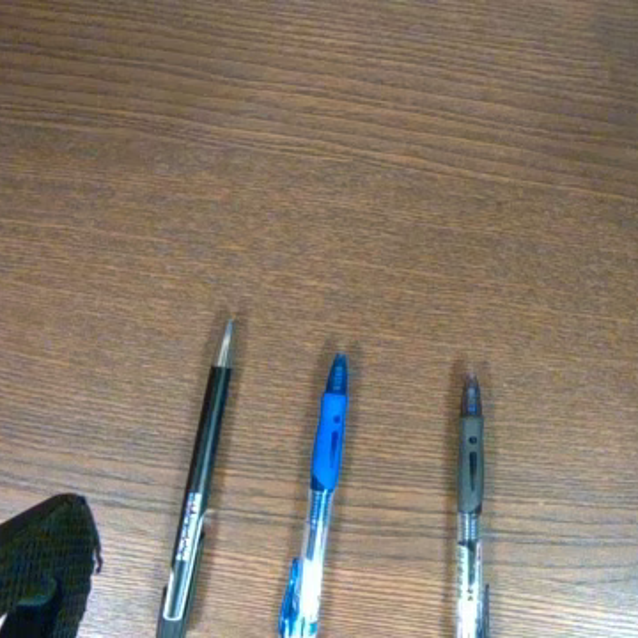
Q: What is the separation between the fingertips and the grey pen at pixel 470,585? [mm]
A: 173 mm from the fingertips.
Q: How much more must the gripper move forward for its fingers to be level with the blue pen at pixel 303,583? [mm]
A: Around 98 mm to go.
Q: Left or right of the gripper: the blue pen at pixel 303,583?
A: For the blue pen at pixel 303,583, it's left.
Q: How far do the fingertips need to slide left or right to match up with the black pen at pixel 190,534? [mm]
A: Roughly 80 mm left for the black pen at pixel 190,534.
Q: How far do you have to raise or lower the gripper, in its own frame, to point straight at the black pen at pixel 190,534? [mm]
A: I'd say 115 mm down.
Q: How far must the jaws travel forward to reach the level of the black pen at pixel 190,534? [mm]
A: 106 mm along the approach axis.
